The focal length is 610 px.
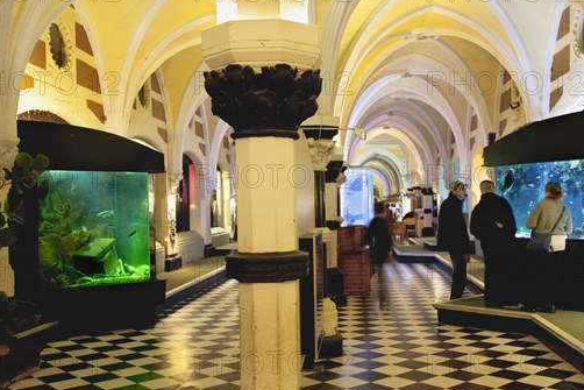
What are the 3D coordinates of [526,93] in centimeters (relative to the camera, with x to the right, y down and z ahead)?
(445, -192, 1145)

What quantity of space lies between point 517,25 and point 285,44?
882 centimetres

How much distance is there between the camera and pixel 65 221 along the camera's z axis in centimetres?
806

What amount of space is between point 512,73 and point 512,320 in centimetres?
623

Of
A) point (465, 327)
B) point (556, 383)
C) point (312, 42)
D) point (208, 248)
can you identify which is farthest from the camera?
point (208, 248)

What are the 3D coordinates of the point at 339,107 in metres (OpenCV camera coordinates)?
(0.84, -1.55, 10.82)

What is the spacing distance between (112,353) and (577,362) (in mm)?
4720

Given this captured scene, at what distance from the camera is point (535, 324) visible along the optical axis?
6.84m

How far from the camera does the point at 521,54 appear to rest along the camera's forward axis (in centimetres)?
1120

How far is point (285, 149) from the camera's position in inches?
138

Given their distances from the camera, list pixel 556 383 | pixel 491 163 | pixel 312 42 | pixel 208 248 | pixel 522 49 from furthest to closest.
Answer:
pixel 208 248, pixel 522 49, pixel 491 163, pixel 556 383, pixel 312 42

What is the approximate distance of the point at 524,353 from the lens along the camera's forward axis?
20.2 ft

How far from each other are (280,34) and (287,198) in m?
0.91

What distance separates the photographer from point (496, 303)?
748cm

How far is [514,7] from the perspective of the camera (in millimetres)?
10622

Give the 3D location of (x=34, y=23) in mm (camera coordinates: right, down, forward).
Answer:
(-3202, -2124, 7693)

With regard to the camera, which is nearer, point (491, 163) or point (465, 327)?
point (465, 327)

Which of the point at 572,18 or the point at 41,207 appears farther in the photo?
the point at 572,18

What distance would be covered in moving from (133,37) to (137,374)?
22.6 feet

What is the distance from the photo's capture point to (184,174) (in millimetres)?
17387

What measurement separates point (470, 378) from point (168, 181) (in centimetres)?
1029

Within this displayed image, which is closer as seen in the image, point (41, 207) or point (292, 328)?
point (292, 328)

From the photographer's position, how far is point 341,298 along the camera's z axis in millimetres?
9433
